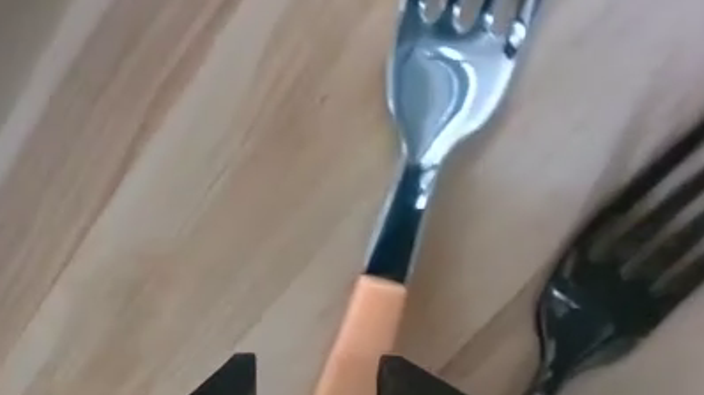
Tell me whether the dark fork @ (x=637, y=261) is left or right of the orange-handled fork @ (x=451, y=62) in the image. right
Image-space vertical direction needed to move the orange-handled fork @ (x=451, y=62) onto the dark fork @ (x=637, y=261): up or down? down
